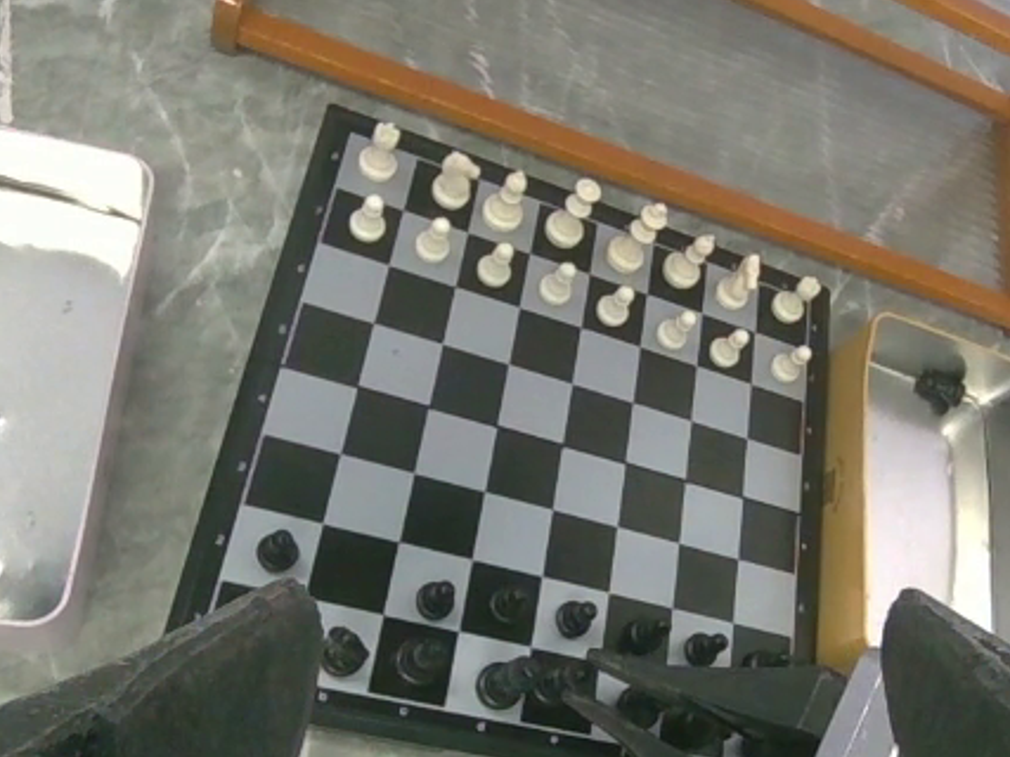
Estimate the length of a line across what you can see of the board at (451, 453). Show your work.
Actual size ~ 27.8 cm
Endpoints: (239, 386), (814, 568)
Size in pixels = sqrt((814 - 239)**2 + (568 - 386)**2) = 603 px
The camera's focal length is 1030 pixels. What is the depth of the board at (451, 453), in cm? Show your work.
Distance = focal length * actual size / size in pixels = 1030 * 27.8 / 603 = 47.5 cm
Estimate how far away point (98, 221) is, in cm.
43.1
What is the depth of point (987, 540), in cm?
57.4
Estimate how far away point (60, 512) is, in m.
0.390
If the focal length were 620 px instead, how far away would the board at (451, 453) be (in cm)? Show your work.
Distance = focal length * actual size / size in pixels = 620 * 27.8 / 603 = 28.6 cm
